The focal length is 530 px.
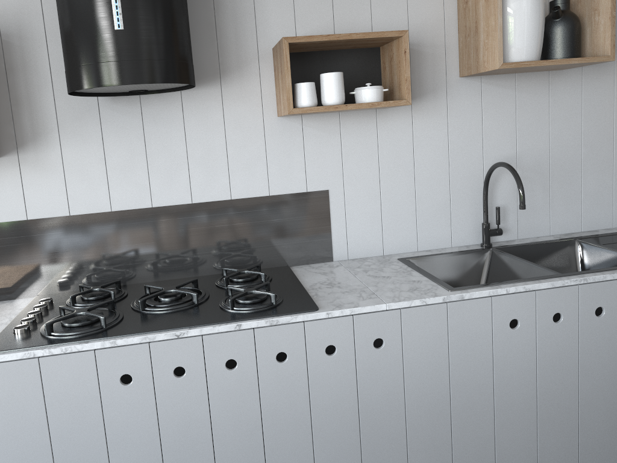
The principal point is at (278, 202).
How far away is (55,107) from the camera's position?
196 cm

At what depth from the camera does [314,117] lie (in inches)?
83.0

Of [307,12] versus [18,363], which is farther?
[307,12]

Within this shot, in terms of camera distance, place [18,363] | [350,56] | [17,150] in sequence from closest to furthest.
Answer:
1. [18,363]
2. [17,150]
3. [350,56]

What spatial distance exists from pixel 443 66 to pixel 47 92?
154cm

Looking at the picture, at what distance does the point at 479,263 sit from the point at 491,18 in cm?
94

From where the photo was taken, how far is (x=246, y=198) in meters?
2.10

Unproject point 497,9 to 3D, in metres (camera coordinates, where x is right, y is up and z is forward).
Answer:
(0.77, 0.68, 1.87)

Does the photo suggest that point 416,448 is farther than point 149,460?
Yes

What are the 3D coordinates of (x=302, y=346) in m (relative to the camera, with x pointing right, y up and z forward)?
(0.08, -0.44, 1.62)

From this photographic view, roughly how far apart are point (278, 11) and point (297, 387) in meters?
1.36

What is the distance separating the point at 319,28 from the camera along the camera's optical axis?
6.78ft

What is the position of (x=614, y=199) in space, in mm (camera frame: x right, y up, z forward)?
(1490, 14, 2358)

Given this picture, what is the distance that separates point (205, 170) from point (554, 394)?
4.78 feet

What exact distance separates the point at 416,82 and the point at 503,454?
4.56 feet

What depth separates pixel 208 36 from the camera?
201 cm

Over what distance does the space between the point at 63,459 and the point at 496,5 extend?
203 cm

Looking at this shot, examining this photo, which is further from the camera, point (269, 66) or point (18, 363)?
point (269, 66)

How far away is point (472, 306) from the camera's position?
1.68 meters

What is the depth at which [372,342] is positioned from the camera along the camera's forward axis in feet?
5.41

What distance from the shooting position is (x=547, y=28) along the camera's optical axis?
6.68ft

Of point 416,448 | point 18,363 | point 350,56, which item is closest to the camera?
point 18,363

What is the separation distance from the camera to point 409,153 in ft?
7.17
